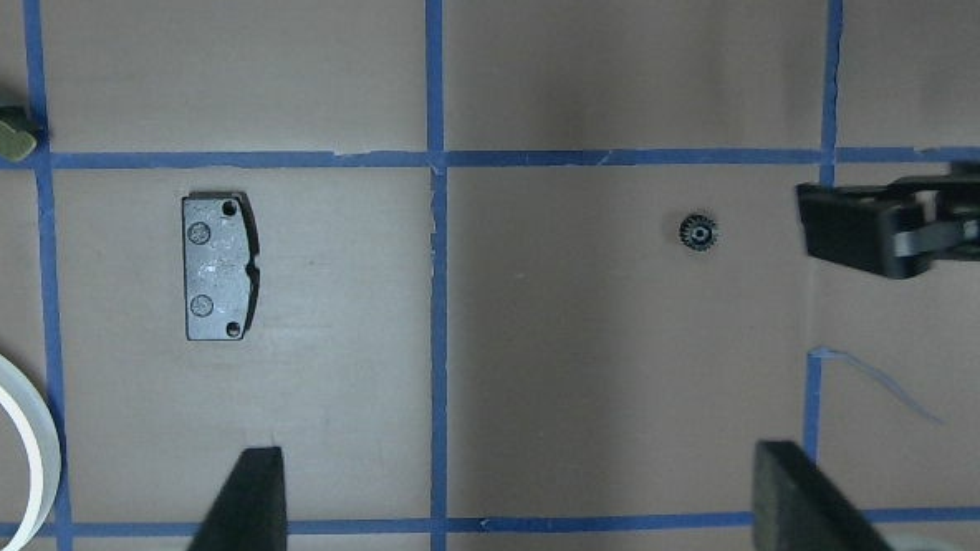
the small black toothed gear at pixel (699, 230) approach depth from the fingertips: 26.3 centimeters
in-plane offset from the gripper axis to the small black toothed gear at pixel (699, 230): 12.2 centimeters right, 0.3 centimeters up
